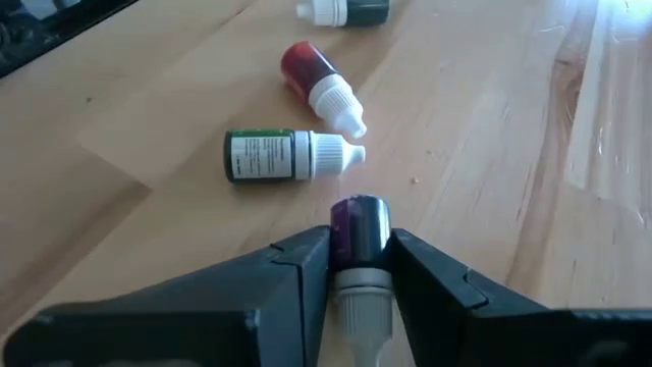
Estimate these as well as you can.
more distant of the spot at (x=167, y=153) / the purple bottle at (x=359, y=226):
spot at (x=167, y=153)
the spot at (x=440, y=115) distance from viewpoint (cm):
15.0
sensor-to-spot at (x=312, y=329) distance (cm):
7.1
